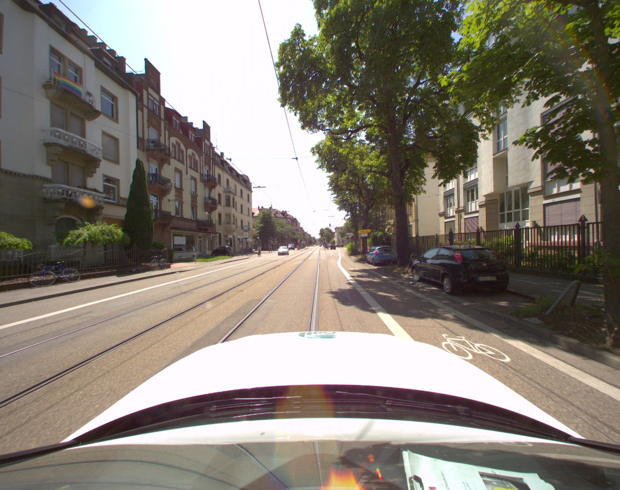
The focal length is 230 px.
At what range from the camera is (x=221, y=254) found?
32.5 metres

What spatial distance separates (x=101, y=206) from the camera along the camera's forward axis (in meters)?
17.1

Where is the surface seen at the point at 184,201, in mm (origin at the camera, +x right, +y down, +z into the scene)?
(-16587, -5318, 29685)

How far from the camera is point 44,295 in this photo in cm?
745

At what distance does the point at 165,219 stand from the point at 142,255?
12.2 meters

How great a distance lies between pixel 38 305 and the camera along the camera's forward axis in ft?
21.2

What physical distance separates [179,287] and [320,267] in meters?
8.33

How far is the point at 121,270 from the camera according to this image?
1303cm

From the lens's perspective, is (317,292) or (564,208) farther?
(564,208)

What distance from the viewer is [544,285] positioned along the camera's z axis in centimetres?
732

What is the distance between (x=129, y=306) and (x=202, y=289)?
231 centimetres

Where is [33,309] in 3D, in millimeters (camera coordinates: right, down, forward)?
(-7248, 1684, 5982)

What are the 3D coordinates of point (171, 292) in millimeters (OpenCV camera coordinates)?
(-4776, 1614, 7738)

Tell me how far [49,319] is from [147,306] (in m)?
1.72

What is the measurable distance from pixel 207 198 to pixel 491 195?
3598cm

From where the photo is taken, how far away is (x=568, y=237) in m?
13.9

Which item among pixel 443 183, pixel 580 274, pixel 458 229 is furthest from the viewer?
pixel 458 229

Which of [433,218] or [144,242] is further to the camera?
[433,218]

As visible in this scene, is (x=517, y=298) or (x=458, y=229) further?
(x=458, y=229)

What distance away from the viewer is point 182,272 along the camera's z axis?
14.7 m

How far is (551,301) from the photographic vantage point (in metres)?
5.28

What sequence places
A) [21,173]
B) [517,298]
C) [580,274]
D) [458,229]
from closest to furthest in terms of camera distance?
[517,298]
[580,274]
[21,173]
[458,229]

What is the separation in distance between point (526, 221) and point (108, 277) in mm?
26791
